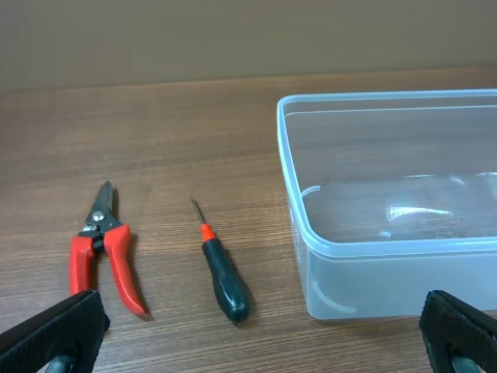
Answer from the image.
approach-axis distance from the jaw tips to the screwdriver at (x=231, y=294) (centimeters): 12
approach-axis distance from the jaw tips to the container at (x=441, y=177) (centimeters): 27
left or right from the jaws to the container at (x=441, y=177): right
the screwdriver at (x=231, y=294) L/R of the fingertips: left
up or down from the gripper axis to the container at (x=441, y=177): down
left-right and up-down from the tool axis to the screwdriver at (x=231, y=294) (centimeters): 2 to the left, 11 down
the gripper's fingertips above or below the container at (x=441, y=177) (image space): below
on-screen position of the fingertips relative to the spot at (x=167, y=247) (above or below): below
